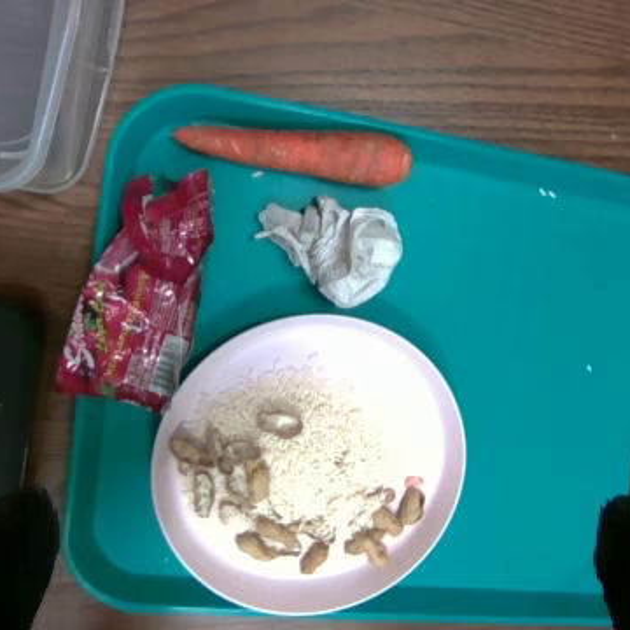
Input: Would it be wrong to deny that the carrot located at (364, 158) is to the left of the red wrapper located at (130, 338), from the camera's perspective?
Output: No
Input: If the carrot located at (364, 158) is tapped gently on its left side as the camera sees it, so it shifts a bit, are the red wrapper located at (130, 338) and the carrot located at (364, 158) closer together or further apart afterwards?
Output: Further apart
